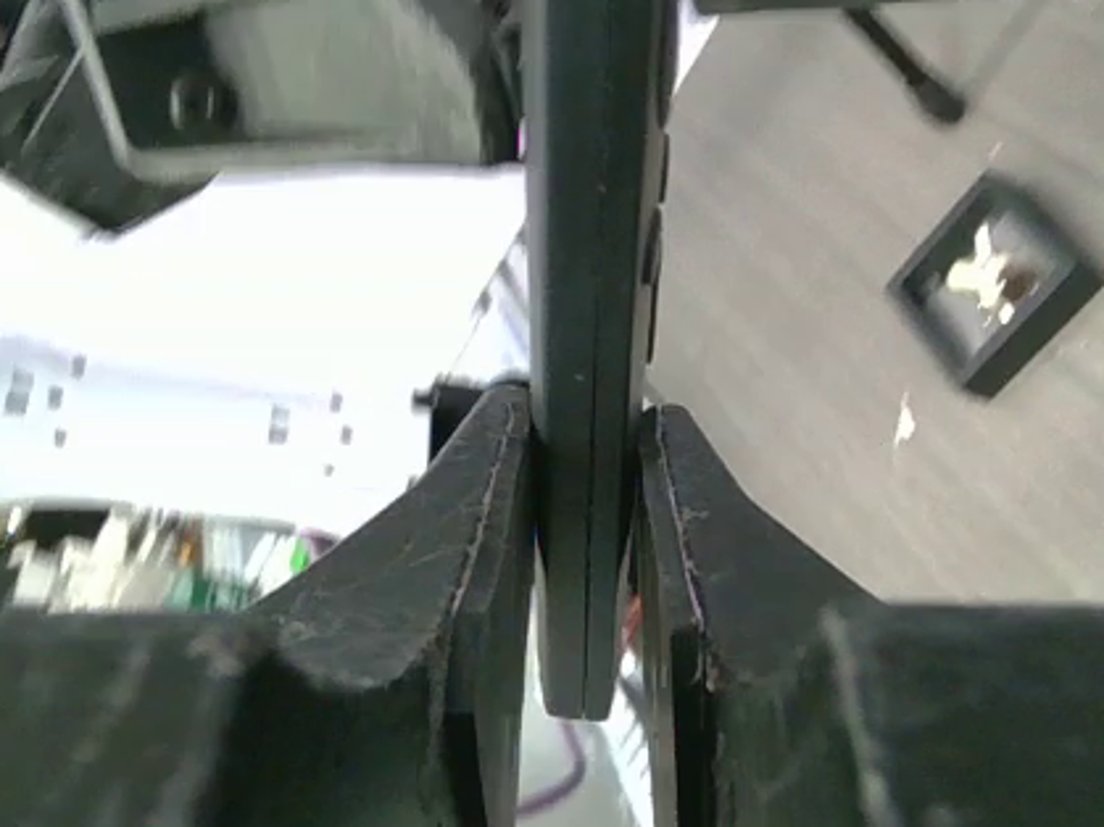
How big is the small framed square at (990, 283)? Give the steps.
True size ≈ 7.0 cm
Endpoints: (931, 343), (1052, 222)
Size in the image = √((1052 - 931)² + (343 - 222)²) = 171 px
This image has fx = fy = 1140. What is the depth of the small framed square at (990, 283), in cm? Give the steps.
Depth = focal length × true size / size in the image = 1140 × 7.0 / 171 = 46.7 cm
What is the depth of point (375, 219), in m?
0.820
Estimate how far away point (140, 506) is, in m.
0.483
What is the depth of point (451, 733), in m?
0.061
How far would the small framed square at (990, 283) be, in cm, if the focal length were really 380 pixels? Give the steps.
Depth = focal length × true size / size in the image = 380 × 7.0 / 171 = 15.6 cm
